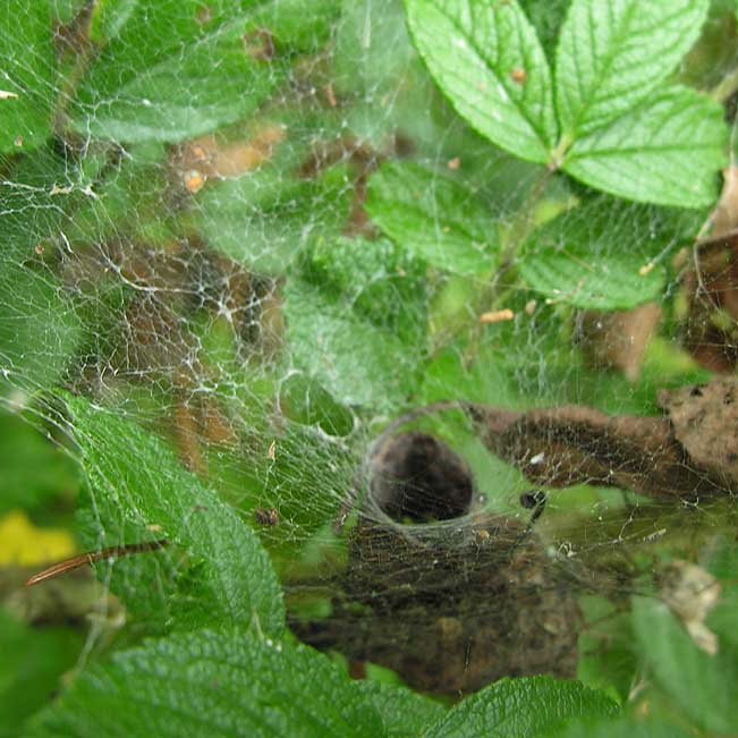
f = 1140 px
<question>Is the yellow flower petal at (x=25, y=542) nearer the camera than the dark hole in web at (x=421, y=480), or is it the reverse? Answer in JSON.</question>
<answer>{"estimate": "dark hole in web"}</answer>
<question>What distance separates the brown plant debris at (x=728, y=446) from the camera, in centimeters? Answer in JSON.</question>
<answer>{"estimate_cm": 15.3}</answer>
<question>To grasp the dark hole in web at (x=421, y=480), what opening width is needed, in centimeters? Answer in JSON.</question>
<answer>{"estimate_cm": 1.6}</answer>
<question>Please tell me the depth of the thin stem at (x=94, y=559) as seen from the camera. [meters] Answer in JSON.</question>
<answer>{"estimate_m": 0.158}</answer>
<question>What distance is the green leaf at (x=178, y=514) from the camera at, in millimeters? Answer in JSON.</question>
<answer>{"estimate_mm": 141}</answer>
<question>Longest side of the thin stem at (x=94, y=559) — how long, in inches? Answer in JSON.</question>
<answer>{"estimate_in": 0.8}</answer>
